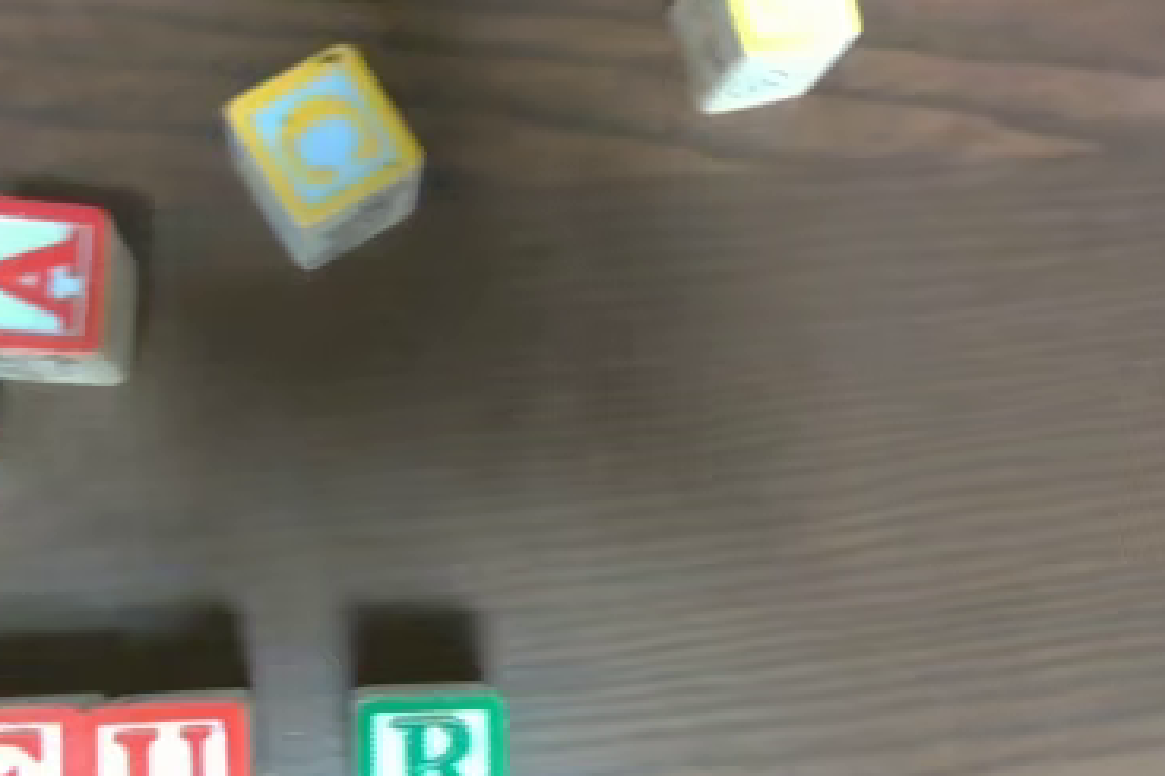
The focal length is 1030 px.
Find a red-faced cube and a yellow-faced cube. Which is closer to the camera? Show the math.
Red-faced cube: at (36, 308), depth ≈ 19.7 cm
Yellow-faced cube: at (767, 14), depth ≈ 22.9 cm
Comparison: 19.7 < 22.9
Answer: red-faced cube
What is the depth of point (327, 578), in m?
0.233
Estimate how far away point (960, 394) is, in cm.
26.5
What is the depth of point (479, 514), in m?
0.240
